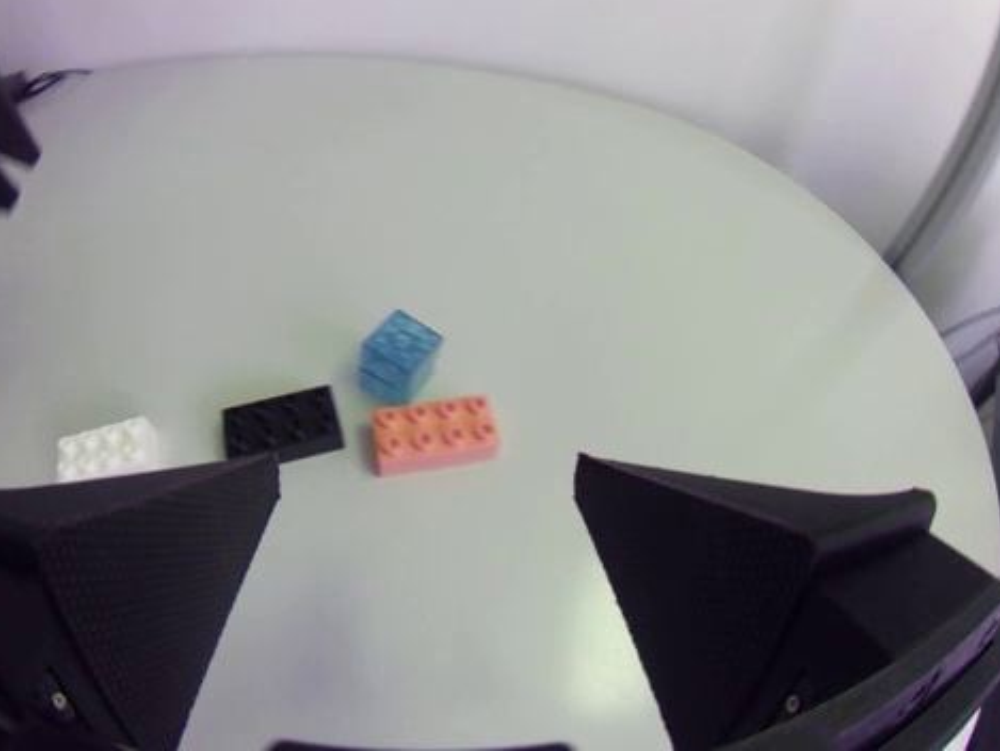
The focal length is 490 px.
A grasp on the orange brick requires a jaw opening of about 0.035 m.
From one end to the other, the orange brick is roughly 0.062 m.
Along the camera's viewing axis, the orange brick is 0.240 m out.
